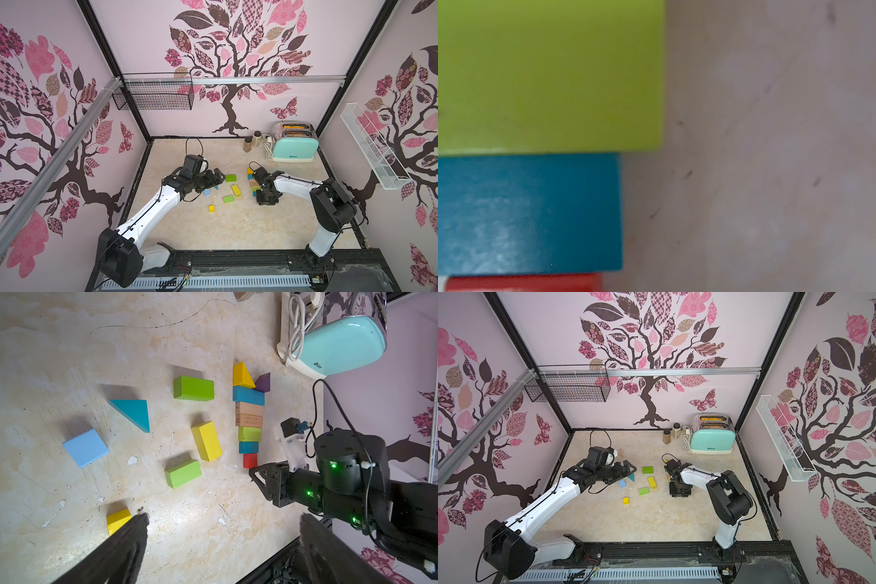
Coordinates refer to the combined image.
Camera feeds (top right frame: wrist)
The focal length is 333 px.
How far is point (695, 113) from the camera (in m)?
0.069
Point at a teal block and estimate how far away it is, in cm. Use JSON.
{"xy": [489, 215], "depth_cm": 6.2}
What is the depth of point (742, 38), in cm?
6.4
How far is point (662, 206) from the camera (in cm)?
7.7
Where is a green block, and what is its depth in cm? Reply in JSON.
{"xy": [463, 44], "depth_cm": 5.1}
